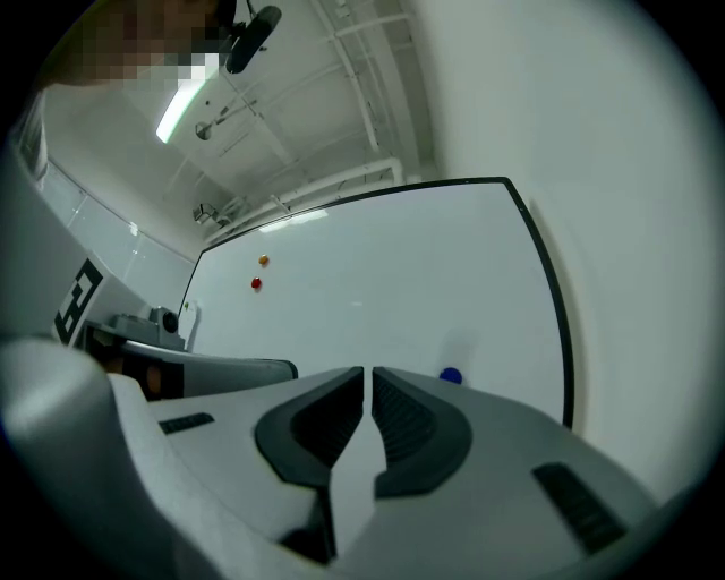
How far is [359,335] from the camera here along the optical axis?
0.26 metres

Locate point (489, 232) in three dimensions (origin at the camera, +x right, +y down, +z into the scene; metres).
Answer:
(0.214, -0.093, 0.251)

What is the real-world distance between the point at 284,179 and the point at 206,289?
2400mm

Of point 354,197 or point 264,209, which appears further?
point 264,209

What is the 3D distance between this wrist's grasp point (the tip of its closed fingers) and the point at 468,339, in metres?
0.18

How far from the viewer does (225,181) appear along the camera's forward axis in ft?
7.08

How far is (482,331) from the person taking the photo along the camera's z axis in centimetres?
20.5

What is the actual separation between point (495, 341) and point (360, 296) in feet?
0.70

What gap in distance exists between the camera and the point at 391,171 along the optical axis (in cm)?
147.0

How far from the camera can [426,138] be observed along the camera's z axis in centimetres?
143.5

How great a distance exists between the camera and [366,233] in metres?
0.33

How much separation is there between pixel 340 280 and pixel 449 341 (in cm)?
20.5

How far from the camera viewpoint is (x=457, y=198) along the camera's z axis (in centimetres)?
29.6

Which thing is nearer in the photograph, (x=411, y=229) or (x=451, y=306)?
(x=451, y=306)

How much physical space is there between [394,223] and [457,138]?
903 mm

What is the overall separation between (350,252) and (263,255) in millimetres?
254

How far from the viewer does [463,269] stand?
245 millimetres

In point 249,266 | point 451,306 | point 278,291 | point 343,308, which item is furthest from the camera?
point 249,266

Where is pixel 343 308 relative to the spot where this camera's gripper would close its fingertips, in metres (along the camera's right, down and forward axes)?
(-0.030, -0.016, 0.179)

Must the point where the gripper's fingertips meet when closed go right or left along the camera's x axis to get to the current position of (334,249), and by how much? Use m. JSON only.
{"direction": "left", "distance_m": 0.056}

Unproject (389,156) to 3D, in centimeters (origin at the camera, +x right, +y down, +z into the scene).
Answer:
(25.9, -143.1, 161.4)

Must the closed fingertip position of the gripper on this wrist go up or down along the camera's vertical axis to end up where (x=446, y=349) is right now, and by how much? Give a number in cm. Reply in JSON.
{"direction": "down", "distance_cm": 3.2}

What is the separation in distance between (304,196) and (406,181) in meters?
1.15

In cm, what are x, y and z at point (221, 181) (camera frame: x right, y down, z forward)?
(-246.5, -180.0, 214.1)

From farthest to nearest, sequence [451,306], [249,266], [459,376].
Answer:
[249,266] > [451,306] > [459,376]

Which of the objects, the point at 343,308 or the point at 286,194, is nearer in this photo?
the point at 343,308

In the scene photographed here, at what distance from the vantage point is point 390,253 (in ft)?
0.98
